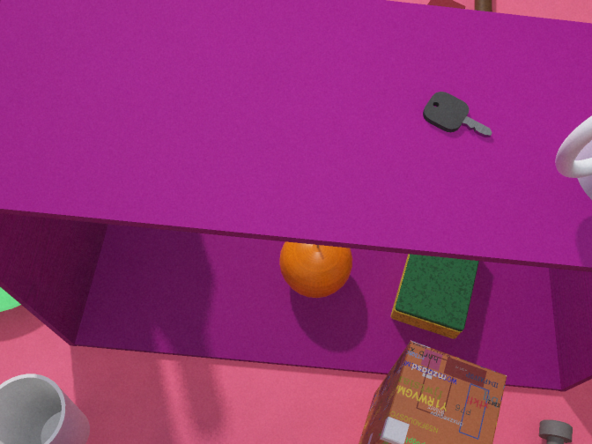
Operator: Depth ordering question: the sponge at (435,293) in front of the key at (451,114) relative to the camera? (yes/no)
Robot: No.
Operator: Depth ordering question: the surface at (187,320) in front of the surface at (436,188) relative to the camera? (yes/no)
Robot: No.
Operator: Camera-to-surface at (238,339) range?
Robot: Approximately 61.1cm.
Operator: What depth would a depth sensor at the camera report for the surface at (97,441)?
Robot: Approximately 57.0cm.
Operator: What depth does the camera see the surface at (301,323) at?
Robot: Approximately 61.9cm.
